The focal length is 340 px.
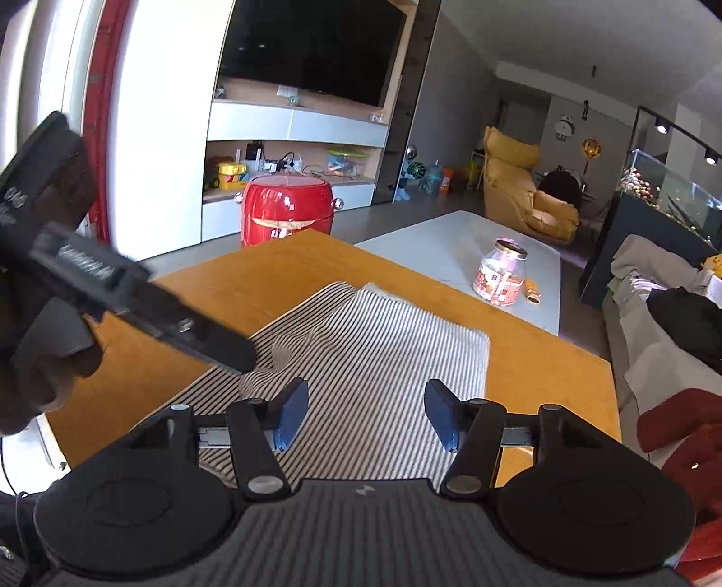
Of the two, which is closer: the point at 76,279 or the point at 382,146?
the point at 76,279

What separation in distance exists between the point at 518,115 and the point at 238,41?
576.1cm

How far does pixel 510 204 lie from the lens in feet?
6.812

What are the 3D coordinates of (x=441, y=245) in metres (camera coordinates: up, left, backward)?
(0.206, -0.257, -1.090)

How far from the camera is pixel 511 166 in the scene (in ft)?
7.887

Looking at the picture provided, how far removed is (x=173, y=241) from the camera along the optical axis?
4.915 feet

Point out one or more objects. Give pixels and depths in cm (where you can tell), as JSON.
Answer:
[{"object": "red drum-shaped stool", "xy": [286, 211], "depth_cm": 79.4}, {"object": "glass jar", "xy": [501, 275]}, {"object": "low grey table", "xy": [429, 244], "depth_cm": 107.6}]

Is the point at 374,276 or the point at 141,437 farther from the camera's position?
the point at 374,276

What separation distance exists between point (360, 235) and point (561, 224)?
1458 millimetres

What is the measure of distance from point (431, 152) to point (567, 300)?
104.67 inches

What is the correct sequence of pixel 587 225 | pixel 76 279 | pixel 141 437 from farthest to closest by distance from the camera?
pixel 587 225
pixel 76 279
pixel 141 437

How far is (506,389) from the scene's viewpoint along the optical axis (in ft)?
1.115

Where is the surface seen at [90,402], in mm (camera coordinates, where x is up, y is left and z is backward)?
(-80, 232, -206)

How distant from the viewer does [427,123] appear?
3400mm

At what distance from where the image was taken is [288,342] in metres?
0.309

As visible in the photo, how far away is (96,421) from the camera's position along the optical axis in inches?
7.67

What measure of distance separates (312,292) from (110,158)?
4.713 ft

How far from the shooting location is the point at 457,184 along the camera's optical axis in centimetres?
495.0
